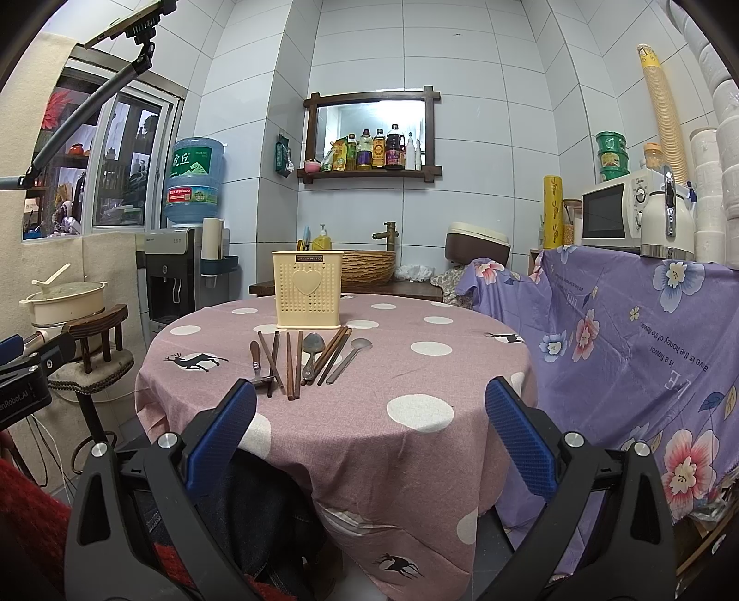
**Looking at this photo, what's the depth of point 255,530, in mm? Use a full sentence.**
Point 255,530 lies at roughly 189 millimeters from the camera.

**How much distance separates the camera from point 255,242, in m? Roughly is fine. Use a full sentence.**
Looking through the camera, point 255,242 is about 1.16 meters away.

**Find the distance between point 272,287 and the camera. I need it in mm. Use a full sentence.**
Looking through the camera, point 272,287 is about 1103 millimeters away.

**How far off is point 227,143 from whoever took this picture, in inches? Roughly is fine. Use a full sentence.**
Looking through the camera, point 227,143 is about 44 inches away.

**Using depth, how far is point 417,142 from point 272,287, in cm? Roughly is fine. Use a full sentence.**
The straight-line distance between point 417,142 and point 272,287 is 101 centimeters.

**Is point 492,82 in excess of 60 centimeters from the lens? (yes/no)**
yes

